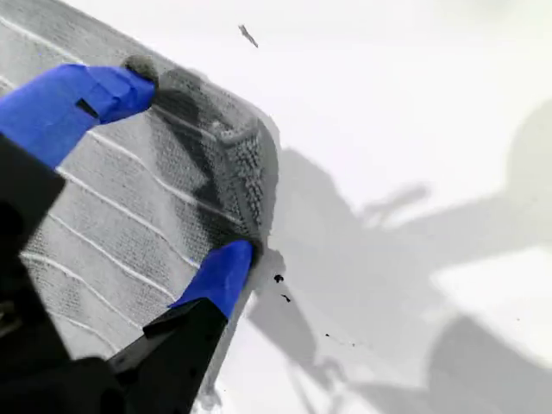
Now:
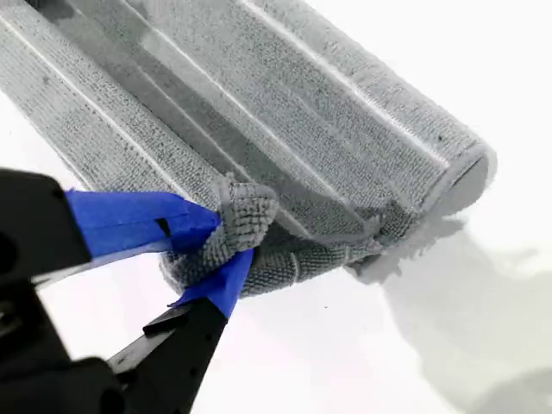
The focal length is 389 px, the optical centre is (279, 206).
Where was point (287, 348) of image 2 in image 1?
out of view
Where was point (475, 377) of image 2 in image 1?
out of view
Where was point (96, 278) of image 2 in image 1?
out of view
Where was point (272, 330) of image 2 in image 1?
out of view
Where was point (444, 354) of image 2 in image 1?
out of view
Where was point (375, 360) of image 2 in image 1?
out of view
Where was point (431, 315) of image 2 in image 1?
out of view
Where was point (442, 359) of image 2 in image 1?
out of view
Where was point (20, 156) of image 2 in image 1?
out of view
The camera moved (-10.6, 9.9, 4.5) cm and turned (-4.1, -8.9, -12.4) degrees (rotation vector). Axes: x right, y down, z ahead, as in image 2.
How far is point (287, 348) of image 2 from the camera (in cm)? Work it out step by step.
Same point in image 1: out of view, so can't triangulate
Depth by eye ~ 24.8 cm
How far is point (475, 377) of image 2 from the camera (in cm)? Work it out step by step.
Same point in image 1: out of view, so can't triangulate
Depth by eye ~ 17.5 cm
